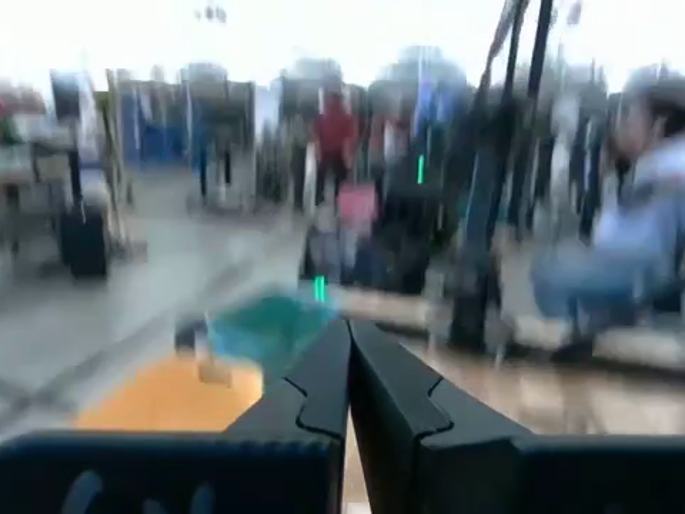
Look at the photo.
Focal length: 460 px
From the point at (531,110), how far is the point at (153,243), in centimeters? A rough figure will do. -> 435 centimeters.
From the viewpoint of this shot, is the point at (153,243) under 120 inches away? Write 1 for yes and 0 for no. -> 0
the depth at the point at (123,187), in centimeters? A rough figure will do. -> 487 centimeters.
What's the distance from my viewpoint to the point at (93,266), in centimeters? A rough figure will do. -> 342 centimeters.
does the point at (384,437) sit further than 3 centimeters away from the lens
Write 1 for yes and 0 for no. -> 1
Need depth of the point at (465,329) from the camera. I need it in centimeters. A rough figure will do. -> 80 centimeters.
